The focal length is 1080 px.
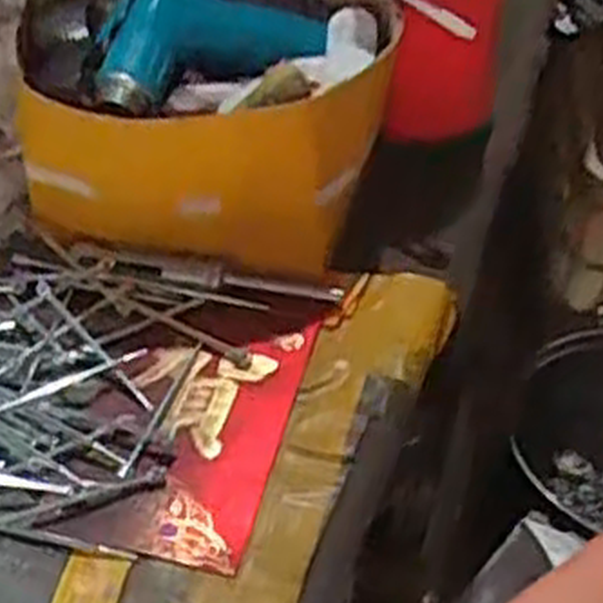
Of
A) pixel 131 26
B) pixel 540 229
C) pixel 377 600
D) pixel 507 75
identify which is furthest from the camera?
pixel 540 229

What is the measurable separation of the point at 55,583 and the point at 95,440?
7.0 centimetres

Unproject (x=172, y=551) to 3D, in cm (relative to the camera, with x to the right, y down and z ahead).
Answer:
(-5.1, 9.9, 41.6)

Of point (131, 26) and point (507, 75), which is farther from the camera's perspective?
point (507, 75)

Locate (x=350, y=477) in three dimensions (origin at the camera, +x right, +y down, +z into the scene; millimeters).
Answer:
(20, 74, 450)

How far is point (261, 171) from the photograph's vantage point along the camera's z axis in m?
0.49

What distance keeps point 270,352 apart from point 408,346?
0.211 feet

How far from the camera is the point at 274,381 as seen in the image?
1.608 ft

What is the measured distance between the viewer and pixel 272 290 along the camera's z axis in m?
0.53

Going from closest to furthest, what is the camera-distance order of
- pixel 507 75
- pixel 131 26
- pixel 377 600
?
pixel 131 26 → pixel 377 600 → pixel 507 75

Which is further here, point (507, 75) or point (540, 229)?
point (540, 229)

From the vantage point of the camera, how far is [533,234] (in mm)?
1367

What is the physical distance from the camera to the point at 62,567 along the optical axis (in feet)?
1.35

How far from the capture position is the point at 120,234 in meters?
0.54

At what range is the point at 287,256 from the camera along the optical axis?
53.3 centimetres

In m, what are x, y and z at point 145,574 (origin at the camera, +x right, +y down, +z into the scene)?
(-0.060, 0.107, 0.409)

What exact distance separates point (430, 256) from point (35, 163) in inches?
8.08

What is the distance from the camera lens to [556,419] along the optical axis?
1.26 meters

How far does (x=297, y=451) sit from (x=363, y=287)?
0.367 feet

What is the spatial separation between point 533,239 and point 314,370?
3.006ft

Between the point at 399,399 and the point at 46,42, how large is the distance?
0.26 metres

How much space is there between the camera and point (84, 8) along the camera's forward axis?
55.9cm
